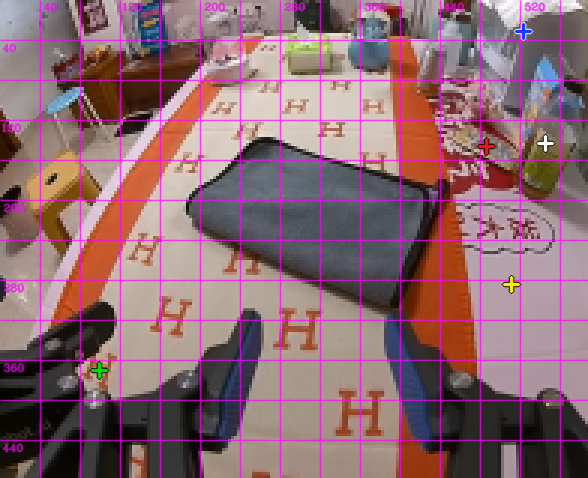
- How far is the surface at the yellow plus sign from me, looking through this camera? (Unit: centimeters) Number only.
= 32.9
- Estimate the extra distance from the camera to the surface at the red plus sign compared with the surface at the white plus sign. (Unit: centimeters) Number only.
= 14.2
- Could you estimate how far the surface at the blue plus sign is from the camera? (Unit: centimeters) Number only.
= 40.2
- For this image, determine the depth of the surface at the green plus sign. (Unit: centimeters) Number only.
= 31.7
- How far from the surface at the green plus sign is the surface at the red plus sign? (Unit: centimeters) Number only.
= 66.2
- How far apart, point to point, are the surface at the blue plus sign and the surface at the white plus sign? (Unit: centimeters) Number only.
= 28.3
